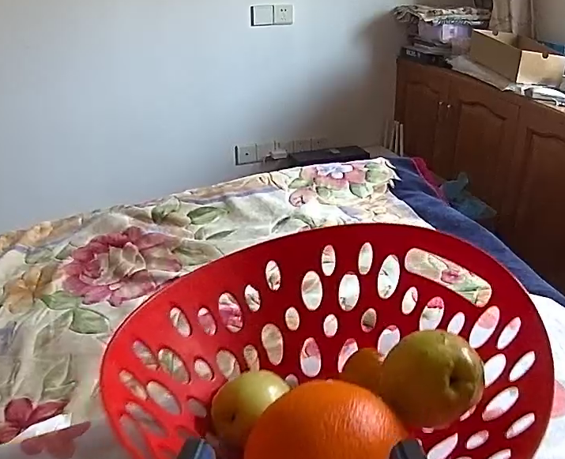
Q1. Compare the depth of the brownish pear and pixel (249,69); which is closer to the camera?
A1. The brownish pear.

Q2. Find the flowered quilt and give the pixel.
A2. (54,279)

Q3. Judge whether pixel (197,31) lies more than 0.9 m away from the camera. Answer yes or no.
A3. Yes.

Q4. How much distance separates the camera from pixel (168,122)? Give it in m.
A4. Roughly 1.91 m.

